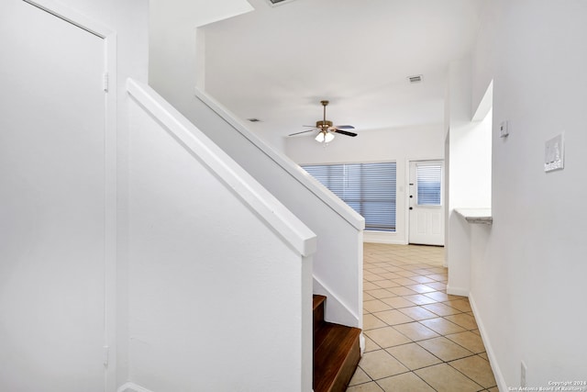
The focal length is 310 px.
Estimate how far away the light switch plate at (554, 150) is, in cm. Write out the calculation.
Opposite edges: (554, 136), (554, 171)
True span ≈ 11.8 cm
Span in the image = 171 - 136 = 35 px
Distance from the camera = focal length · true span / span in the image = 310 · 11.8 / 35 = 104.5 cm
